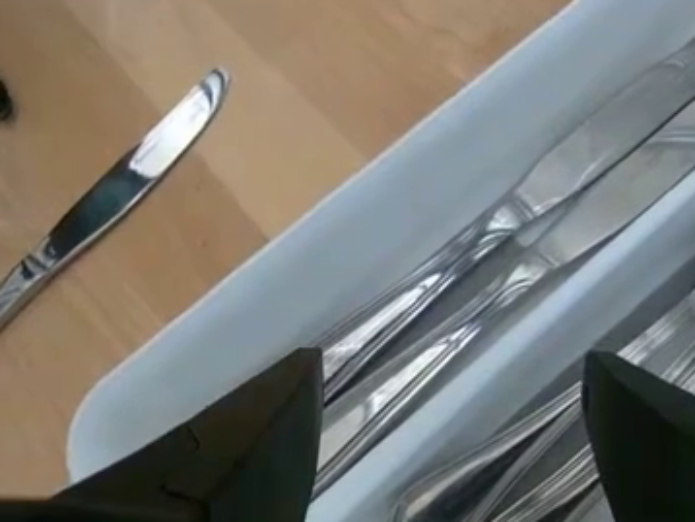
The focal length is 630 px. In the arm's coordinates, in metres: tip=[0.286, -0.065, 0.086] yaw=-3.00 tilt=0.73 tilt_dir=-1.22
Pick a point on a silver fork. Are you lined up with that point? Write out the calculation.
Silver fork: at (443, 509)
Spot straight below the gripper: (478, 418)
Error right in the image ≈ -0.013 m
Error up in the image ≈ -0.024 m
Image right, in the arm's axes = (cos(yaw), sin(yaw)) = (cos(-3.00), sin(-3.00)) = (-0.990, -0.141)
Image up, in the arm's axes = (-sin(yaw), cos(yaw)) = (0.141, -0.990)
Move = error right × image right + error up × image up = -0.013 × (-0.990, -0.141) + (-0.024) × (0.141, -0.990) = (0.009, 0.026) m
Goal = tip + move = (0.286, -0.065) + (0.009, 0.026) = (0.295, -0.039) m
Length of the move = √(0.009² + 0.026²) = 0.028 m
Lined up (within 0.02 m)? 0.028 ≥ 0.02, so no
